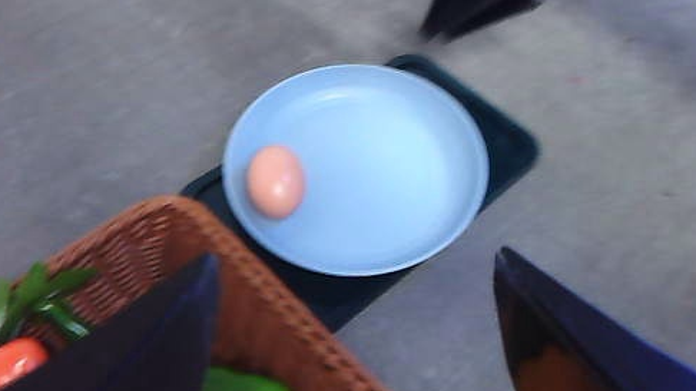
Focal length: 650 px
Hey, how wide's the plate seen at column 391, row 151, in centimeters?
about 20.9 cm

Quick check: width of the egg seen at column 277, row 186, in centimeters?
about 4.2 cm

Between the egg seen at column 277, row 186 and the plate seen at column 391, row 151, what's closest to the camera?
the egg

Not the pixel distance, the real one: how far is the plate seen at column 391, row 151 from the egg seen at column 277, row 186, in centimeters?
about 11.7 cm

